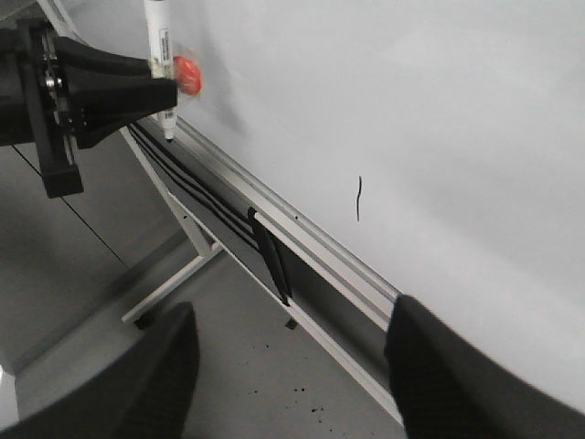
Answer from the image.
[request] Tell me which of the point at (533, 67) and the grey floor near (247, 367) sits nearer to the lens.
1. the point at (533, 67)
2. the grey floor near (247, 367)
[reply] 1
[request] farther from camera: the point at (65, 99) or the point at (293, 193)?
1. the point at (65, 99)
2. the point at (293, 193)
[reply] 2
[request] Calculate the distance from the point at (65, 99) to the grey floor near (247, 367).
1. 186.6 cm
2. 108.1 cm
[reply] 2
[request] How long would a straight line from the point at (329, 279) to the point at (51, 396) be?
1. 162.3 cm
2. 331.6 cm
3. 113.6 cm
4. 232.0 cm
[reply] 3
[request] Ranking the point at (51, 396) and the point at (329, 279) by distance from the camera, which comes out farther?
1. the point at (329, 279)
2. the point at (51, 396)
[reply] 2
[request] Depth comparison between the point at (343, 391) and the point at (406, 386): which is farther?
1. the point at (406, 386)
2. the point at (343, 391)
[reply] 2
